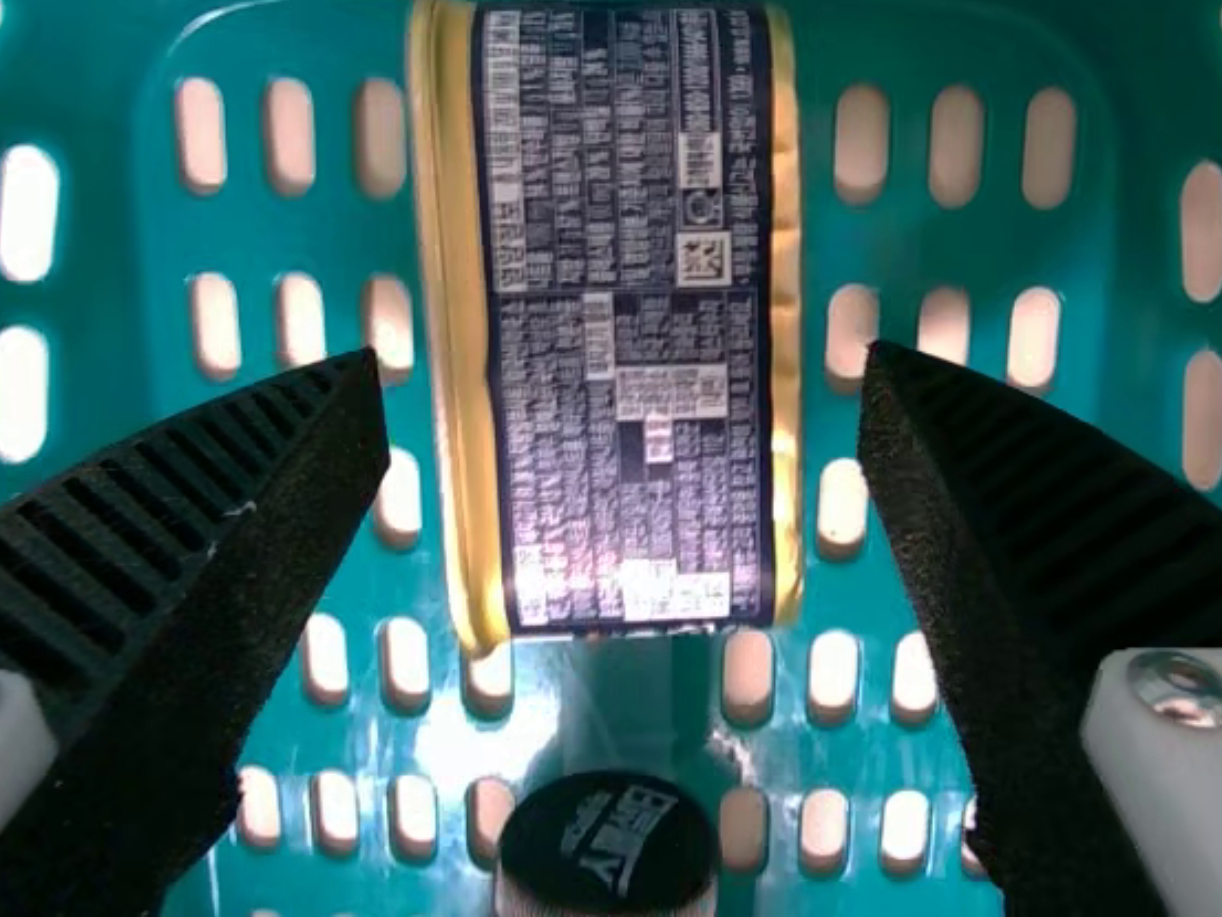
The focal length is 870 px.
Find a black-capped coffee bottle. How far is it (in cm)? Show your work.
Position in the image: (608, 845)
Opposite edges: (500, 842), (717, 842)
Apparent size = 717 - 500 = 217 px
Real size ≈ 3.9 cm
Distance = focal length * real size / apparent size = 870 * 3.9 / 217 = 15.6 cm
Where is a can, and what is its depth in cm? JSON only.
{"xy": [637, 321], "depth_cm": 11.5}
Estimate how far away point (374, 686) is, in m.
0.19
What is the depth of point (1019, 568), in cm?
8.6
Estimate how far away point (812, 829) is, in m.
0.19
